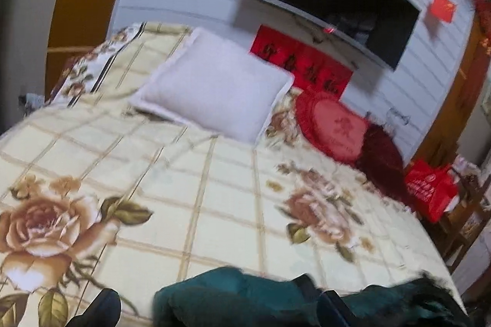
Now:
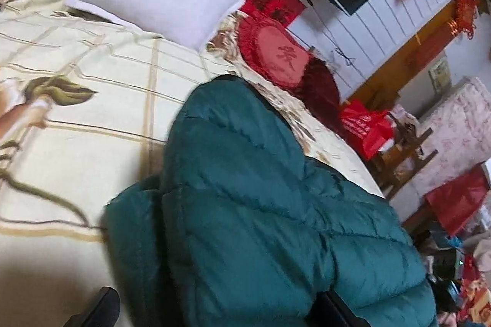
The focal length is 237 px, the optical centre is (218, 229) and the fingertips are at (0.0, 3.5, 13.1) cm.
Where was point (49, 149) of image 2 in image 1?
[118, 264]
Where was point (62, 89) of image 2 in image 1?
[127, 211]
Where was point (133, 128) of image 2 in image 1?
[178, 245]
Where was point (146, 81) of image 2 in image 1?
[195, 196]
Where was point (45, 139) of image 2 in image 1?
[115, 255]
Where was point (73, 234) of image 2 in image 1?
[129, 319]
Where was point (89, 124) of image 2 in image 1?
[146, 242]
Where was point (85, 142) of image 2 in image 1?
[142, 259]
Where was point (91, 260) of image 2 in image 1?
out of view
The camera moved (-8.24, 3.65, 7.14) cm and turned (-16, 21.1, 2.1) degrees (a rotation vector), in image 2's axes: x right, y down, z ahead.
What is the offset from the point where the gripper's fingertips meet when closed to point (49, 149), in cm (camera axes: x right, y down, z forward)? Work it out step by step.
In image 1: (118, 264)
Lens distortion: too large to triangulate
Estimated depth ≈ 12.9 cm
Right of the camera ≈ -12.0 cm
Down from the camera ≈ -5.6 cm
From the fingertips = (right, down, depth) - fingertips = (-12.0, -5.6, 12.9) - (0.0, 3.5, 13.1) = (-12.0, -9.1, -0.2) cm
Between the fingers? no
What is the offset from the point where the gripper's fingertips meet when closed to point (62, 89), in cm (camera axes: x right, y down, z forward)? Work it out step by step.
In image 1: (127, 211)
Lens distortion: too large to triangulate
Estimated depth ≈ 16.0 cm
Right of the camera ≈ -15.0 cm
Down from the camera ≈ -13.4 cm
From the fingertips = (right, down, depth) - fingertips = (-15.0, -13.4, 16.0) - (0.0, 3.5, 13.1) = (-15.0, -16.9, 2.9) cm
Between the fingers? no
